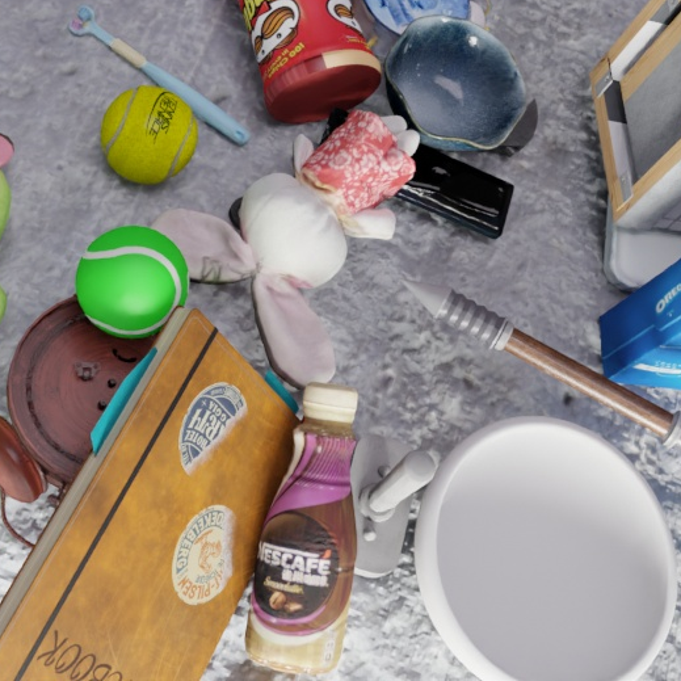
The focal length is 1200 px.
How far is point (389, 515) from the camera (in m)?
0.718
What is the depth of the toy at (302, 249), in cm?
80.8
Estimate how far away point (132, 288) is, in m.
0.662
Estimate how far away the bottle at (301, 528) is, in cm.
72.3
